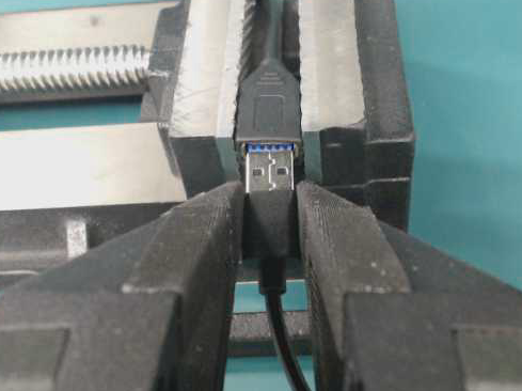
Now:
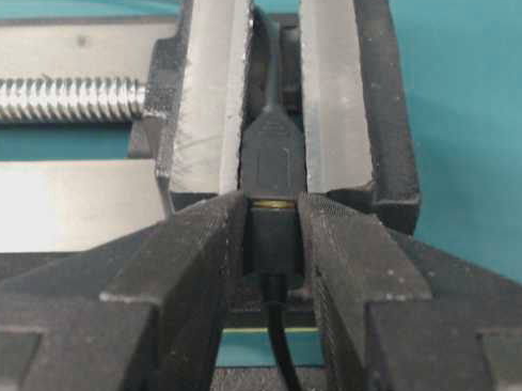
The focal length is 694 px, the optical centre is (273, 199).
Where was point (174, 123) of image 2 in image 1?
[175, 78]
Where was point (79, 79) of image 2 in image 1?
[88, 48]
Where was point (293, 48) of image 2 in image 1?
[294, 16]
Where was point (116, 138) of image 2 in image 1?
[129, 108]
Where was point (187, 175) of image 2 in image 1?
[186, 122]
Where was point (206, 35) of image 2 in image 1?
[207, 0]
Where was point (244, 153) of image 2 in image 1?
[242, 100]
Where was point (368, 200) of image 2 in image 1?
[361, 138]
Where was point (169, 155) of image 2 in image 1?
[170, 107]
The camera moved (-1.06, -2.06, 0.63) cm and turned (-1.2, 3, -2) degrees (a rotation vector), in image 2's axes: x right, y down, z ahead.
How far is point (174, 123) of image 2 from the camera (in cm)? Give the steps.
Same point in image 1: (175, 78)
Lens distortion: small
Without the rotation = (175, 78) rotated by (1.2, -3, 2) degrees = (142, 58)
Parallax in y = 58 - 123 = -65 px
Pixels from centre = 58 - 199 = -141 px
Depth = (focal length * move down - pixels from centre * move ahead) / parallax = (694 * (-2.06) - (-141) * 0.63) / (-65) = (-1429.64 - (-88.83)) / (-65) = -1340.81 / (-65) = 20.6 cm
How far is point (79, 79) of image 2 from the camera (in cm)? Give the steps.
Same point in image 1: (88, 48)
Lens distortion: small
Without the rotation = (88, 48) rotated by (1.2, -3, 2) degrees = (53, 23)
Parallax in y = 23 - 79 = -56 px
Pixels from centre = 23 - 199 = -176 px
Depth = (focal length * move down - pixels from centre * move ahead) / parallax = (694 * (-2.06) - (-176) * 0.63) / (-56) = (-1429.64 - (-110.88)) / (-56) = -1318.76 / (-56) = 23.5 cm
